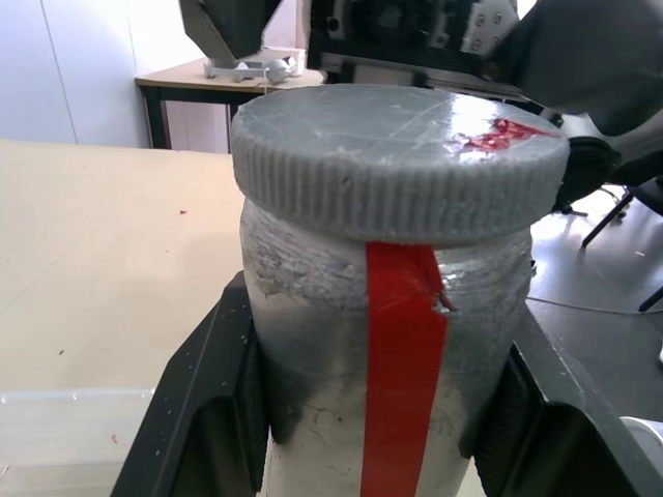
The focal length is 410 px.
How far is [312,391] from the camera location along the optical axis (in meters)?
0.062

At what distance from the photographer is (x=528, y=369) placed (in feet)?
0.200

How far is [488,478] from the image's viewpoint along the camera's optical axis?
0.068m

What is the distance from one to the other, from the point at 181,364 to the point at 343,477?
0.108 ft

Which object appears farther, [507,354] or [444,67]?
[444,67]

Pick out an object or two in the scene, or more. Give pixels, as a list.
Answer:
- jar (388,343)

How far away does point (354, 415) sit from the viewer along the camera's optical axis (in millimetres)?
61

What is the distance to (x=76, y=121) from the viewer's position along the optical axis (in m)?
0.885

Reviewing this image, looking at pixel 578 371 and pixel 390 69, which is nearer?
pixel 578 371

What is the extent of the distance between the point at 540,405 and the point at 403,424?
0.020 metres

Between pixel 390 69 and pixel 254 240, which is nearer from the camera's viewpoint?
pixel 254 240

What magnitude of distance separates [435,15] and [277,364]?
11.1 centimetres

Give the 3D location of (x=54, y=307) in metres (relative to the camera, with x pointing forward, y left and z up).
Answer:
(0.317, 0.218, -0.045)

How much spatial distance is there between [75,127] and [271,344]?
40.50 inches

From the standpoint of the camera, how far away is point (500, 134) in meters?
0.060

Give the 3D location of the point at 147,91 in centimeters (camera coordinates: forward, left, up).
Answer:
(111.4, 50.6, 43.8)

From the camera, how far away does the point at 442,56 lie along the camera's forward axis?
0.409 feet

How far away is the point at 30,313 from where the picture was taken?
31.0cm
